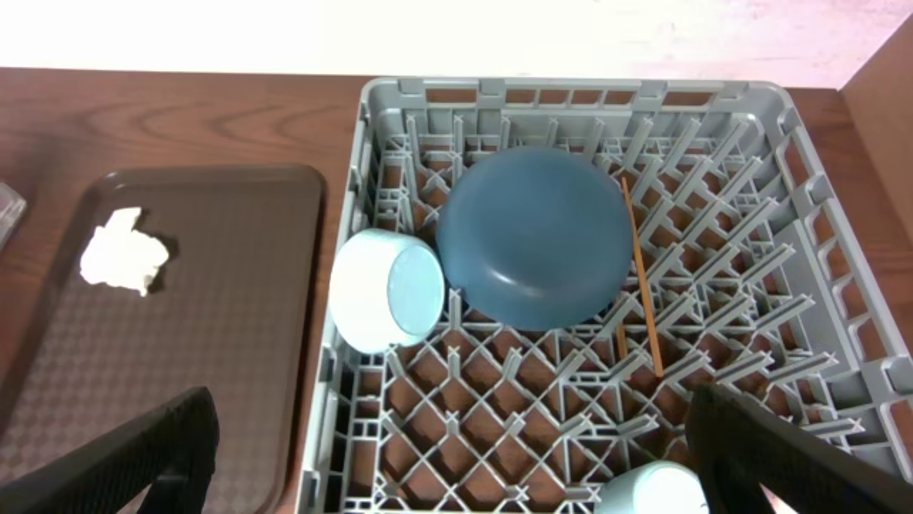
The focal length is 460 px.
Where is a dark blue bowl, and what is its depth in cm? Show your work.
Pixel: (534, 226)
Opposite edges: (437, 238), (631, 238)
Apparent span = 631 − 437 = 194 px
True span ≈ 18.5 cm
Depth = focal length × true span ÷ apparent span = 460 × 18.5 ÷ 194 = 43.9 cm
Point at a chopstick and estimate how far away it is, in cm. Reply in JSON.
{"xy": [651, 334], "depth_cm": 46.5}
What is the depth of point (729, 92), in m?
0.536
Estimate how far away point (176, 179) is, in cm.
59.1
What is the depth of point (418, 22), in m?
0.604
